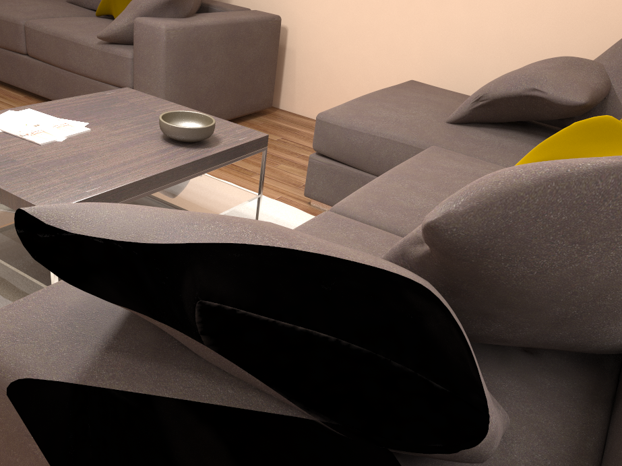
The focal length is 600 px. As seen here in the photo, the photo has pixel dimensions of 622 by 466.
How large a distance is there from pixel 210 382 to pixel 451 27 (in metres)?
3.69

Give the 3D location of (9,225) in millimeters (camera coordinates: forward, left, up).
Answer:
(2183, 1105, 26)

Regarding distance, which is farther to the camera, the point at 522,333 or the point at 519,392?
the point at 519,392

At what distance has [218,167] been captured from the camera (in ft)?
7.74

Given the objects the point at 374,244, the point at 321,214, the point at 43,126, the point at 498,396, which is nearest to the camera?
the point at 498,396

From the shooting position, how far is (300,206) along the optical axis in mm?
3320

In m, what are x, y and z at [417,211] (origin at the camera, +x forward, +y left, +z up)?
(2.06, -0.37, 0.08)

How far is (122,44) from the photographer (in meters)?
3.81

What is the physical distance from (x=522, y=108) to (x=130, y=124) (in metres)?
1.82

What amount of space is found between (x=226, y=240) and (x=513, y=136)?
96.1 inches

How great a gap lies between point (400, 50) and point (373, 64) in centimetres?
24

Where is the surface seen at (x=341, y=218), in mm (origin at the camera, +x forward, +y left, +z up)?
(1962, -99, 47)

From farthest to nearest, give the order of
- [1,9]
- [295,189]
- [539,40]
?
[1,9]
[539,40]
[295,189]

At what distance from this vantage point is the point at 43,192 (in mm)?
1821

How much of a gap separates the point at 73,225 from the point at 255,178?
2.72 metres

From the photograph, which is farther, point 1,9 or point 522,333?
point 1,9

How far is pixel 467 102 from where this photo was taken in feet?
9.78

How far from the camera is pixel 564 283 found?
3.33ft

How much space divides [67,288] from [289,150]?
3121 millimetres

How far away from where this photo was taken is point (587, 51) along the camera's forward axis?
367cm

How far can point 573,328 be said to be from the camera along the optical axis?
1.15 m

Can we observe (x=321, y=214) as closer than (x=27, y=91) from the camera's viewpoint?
Yes

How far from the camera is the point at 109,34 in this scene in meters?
3.68
